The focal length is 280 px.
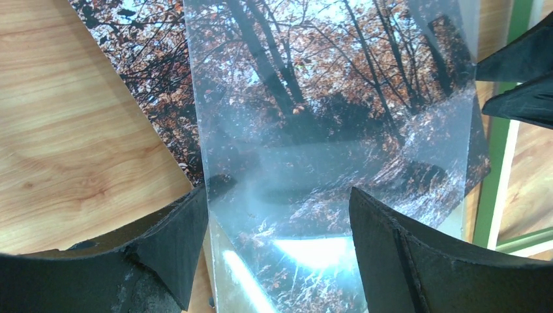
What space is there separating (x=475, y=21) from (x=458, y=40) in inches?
1.31

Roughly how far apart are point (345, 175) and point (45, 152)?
7.64 inches

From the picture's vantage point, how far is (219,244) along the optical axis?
0.19 meters

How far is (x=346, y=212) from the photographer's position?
0.23 meters

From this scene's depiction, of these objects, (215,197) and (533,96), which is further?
(533,96)

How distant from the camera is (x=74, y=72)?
0.480ft

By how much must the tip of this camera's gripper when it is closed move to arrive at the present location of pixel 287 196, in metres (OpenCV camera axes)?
(0.006, 0.010, 0.056)

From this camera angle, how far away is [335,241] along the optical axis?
0.757 feet

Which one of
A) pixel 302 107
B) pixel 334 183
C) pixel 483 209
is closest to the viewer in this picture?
pixel 302 107

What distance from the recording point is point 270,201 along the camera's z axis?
19.9cm

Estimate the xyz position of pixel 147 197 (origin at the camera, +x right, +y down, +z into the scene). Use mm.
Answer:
(-84, 24, 175)

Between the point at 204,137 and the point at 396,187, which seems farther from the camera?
the point at 396,187

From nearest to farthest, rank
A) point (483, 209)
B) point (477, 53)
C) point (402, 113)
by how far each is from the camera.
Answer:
1. point (402, 113)
2. point (477, 53)
3. point (483, 209)

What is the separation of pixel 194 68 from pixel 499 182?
0.38 meters

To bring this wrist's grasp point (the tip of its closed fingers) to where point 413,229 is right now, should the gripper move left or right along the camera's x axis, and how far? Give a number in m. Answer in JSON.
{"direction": "right", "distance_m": 0.044}

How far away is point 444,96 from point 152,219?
280 mm

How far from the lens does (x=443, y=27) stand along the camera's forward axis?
257mm

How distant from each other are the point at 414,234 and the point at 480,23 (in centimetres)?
31.7

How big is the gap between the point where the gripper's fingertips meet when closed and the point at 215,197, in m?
0.05

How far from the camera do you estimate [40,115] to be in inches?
5.65

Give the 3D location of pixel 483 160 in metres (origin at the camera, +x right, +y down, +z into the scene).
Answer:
(0.232, 0.001, 0.321)

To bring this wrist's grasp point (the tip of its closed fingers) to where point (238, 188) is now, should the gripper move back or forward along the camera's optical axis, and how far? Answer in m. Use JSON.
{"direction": "forward", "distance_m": 0.037}

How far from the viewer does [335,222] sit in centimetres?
22.8

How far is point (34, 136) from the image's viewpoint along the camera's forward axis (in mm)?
144

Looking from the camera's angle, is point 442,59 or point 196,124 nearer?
point 196,124

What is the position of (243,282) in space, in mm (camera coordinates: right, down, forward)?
(-27, 87, 199)

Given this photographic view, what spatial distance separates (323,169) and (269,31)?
0.10 m
